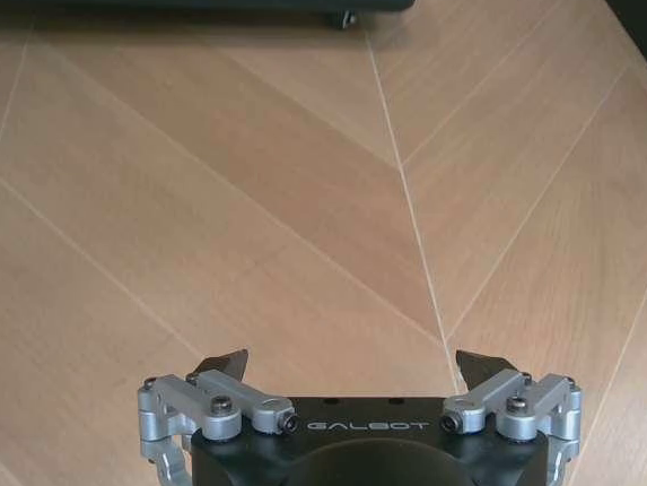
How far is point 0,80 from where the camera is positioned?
1.558 ft

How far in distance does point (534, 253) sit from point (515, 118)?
19.8 centimetres

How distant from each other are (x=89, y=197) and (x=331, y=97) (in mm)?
285

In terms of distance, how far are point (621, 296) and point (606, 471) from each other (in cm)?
17.5

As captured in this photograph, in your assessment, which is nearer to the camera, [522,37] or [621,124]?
[621,124]

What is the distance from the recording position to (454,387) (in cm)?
37.2

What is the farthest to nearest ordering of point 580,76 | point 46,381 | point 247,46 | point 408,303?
1. point 580,76
2. point 247,46
3. point 408,303
4. point 46,381

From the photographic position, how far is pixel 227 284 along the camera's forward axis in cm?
39.3

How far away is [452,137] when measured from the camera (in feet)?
1.711

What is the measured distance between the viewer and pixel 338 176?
47.0 centimetres

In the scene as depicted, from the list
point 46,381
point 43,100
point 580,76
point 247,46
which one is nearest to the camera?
point 46,381

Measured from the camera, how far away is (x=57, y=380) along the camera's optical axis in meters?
0.336

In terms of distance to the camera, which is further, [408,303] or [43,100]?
[43,100]

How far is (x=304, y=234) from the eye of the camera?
0.430 meters

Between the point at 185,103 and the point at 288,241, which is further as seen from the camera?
the point at 185,103

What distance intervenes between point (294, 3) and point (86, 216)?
0.319 metres

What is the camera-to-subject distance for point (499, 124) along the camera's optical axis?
544mm

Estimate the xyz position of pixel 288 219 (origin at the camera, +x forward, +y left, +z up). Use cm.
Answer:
(43.6, 3.4, 2.2)

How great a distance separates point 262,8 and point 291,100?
4.12 inches

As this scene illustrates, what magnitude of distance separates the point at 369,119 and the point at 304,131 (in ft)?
0.266

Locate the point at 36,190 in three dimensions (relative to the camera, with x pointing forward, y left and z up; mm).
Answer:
(416, 268, 49)

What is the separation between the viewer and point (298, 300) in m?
0.394

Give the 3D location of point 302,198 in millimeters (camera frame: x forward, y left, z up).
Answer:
(450, 22, 45)
